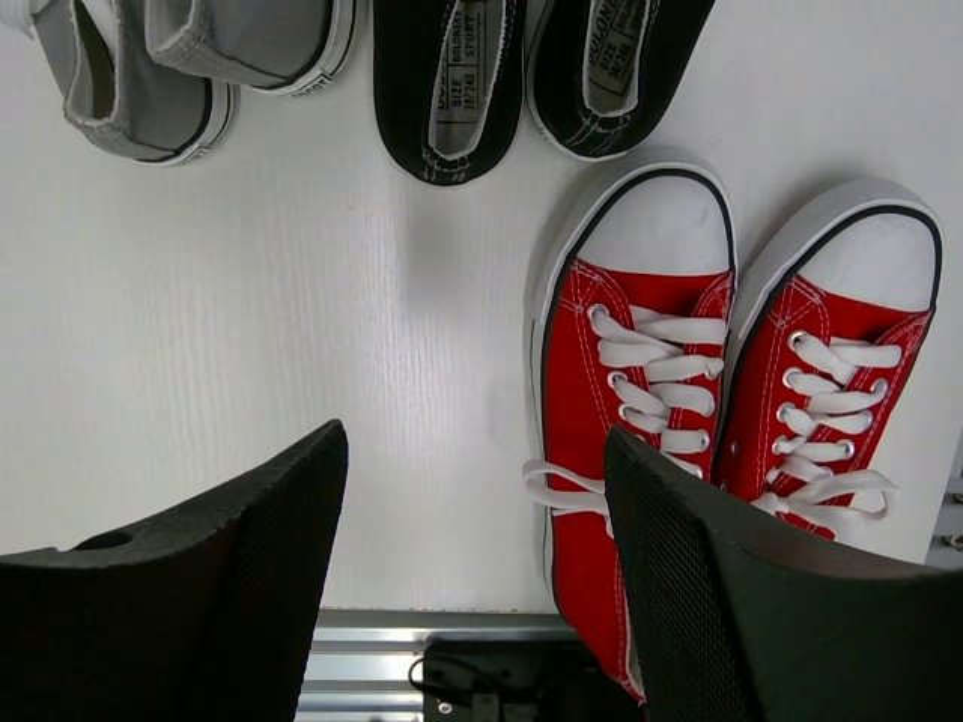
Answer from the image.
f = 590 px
Hey, quick one: is the black loafer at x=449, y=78 or the grey sneaker at x=273, y=45 closer to the gripper's fingertips?
The black loafer
Reply with right or left: which side of the grey sneaker at x=273, y=45 is the red sneaker at x=629, y=297 on in the image?
Right
Quick one: in the image, is the grey sneaker at x=273, y=45 down or up from the red sneaker at x=629, y=297?
Up
